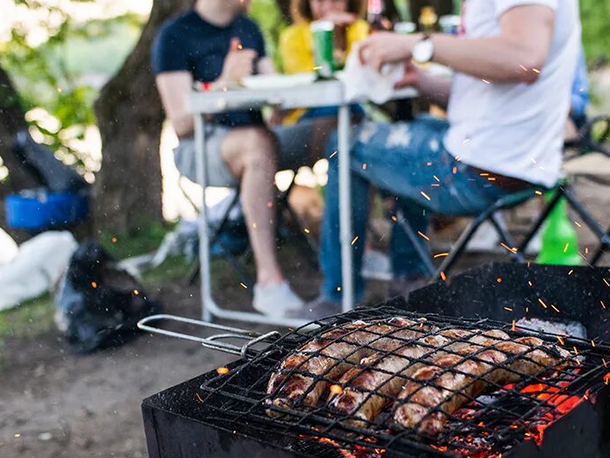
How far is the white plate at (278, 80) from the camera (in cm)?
403.9
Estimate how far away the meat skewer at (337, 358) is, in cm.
150.5
